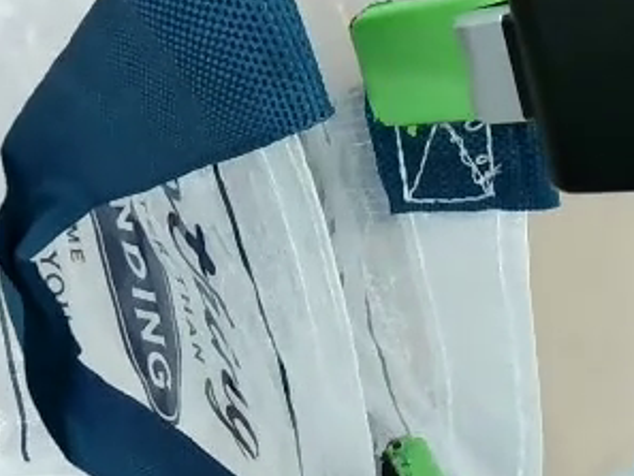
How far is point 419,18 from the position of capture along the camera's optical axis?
0.376 ft

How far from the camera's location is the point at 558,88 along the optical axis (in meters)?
0.096

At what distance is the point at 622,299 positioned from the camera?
62.9 cm

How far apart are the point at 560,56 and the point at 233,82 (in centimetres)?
4.6

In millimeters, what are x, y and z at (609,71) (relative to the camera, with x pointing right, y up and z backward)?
(37, 21, -91)

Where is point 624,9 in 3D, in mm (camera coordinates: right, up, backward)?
(38, 27, -86)

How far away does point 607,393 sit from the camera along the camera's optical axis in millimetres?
628

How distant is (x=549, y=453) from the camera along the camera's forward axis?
586 mm

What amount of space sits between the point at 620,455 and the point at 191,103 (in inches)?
25.55

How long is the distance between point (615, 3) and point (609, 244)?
56.4cm

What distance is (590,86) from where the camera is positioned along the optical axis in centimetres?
9.3

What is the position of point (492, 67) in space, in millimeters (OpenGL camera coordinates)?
(25, 24, -106)

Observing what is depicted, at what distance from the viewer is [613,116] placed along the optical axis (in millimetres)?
93

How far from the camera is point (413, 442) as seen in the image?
0.455ft

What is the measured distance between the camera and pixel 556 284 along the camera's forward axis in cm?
57.2
